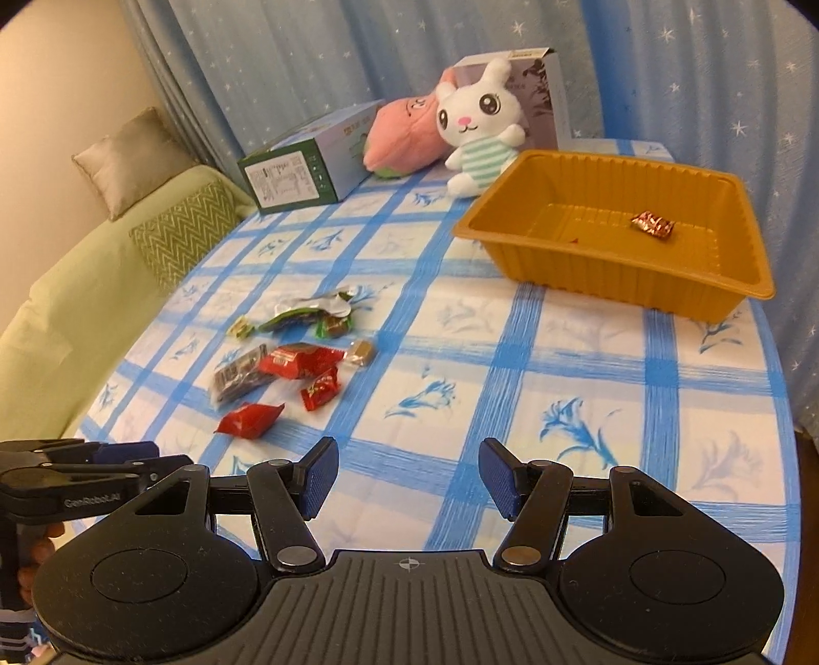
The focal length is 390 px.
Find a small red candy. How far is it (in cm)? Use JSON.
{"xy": [321, 389], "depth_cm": 31.7}
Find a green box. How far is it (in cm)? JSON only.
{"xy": [297, 174], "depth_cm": 59.7}
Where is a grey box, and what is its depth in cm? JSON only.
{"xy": [542, 92], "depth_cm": 40.5}
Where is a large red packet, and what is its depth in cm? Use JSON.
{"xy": [250, 419], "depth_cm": 30.3}
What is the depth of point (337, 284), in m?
0.44
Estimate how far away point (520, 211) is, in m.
0.39
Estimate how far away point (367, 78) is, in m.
0.77
